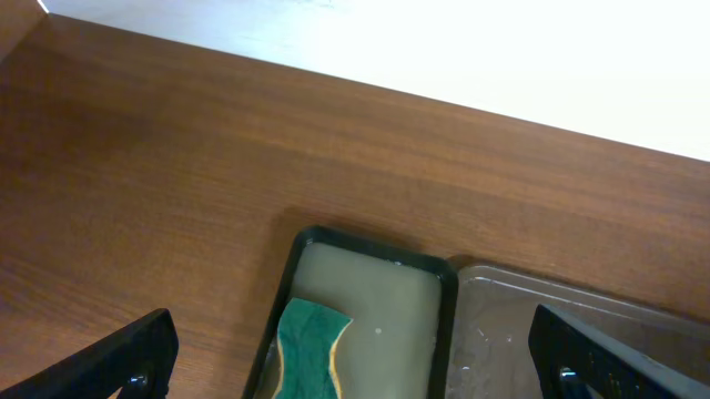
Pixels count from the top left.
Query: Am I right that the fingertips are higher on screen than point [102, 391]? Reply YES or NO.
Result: YES.
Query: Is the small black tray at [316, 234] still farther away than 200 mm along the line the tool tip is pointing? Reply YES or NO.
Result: YES.
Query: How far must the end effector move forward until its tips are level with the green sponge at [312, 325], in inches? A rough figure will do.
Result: 8
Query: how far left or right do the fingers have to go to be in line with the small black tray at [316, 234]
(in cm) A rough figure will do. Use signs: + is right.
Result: -5
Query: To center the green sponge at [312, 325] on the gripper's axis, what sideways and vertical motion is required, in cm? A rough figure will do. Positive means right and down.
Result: (-4, 21)
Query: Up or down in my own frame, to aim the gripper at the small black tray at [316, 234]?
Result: down
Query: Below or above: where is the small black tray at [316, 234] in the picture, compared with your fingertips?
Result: Above.
